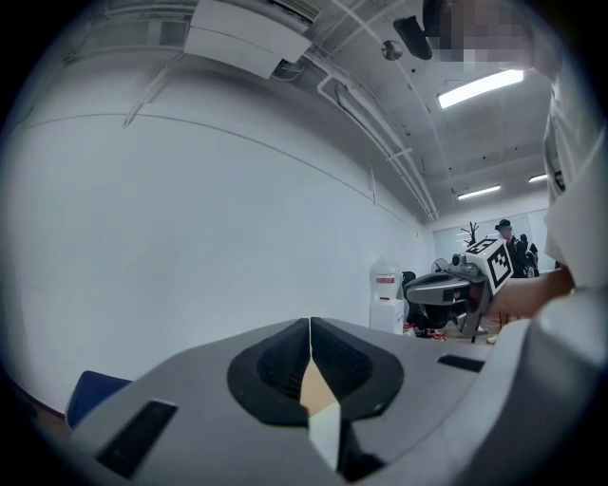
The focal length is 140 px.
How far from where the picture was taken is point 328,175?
1.37 m

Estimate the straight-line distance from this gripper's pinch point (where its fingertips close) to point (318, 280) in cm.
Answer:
101.5

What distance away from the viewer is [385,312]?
1.32 m

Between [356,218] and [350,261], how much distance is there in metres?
0.51

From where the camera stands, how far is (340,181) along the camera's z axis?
4.843ft

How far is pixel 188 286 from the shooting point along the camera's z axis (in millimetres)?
588

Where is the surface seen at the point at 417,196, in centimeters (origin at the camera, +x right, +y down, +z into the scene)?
(247.7, -106.2, 265.6)

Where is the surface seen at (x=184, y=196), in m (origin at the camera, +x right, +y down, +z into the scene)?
(-0.668, -0.260, 0.624)

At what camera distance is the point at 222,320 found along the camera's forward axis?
2.157 feet

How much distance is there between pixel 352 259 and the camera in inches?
54.83

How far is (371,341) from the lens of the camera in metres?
0.07

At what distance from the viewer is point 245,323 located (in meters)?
0.73

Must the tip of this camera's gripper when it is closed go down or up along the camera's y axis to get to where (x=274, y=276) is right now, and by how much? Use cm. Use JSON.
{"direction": "down", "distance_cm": 15.4}

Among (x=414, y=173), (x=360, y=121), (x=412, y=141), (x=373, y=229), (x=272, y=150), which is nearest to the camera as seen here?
(x=272, y=150)

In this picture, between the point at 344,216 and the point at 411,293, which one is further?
the point at 344,216

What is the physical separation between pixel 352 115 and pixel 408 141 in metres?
2.27

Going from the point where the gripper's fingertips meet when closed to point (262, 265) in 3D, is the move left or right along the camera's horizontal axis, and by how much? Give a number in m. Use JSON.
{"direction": "left", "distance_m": 0.279}

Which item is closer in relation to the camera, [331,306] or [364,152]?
[331,306]

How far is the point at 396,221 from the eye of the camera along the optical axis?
2360 millimetres

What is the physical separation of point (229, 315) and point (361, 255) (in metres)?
1.33

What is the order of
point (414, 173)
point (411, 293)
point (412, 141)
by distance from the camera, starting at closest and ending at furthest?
point (411, 293) → point (414, 173) → point (412, 141)

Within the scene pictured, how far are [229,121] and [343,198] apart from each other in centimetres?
125.5

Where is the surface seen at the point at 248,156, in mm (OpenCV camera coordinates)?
(-414, -627, 881)

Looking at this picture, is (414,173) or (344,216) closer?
(344,216)

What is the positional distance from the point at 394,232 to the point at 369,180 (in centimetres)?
97.6

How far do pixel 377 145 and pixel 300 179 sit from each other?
1314mm

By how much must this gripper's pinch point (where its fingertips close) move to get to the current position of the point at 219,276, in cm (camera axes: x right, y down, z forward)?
(-47.6, 12.2, 58.3)
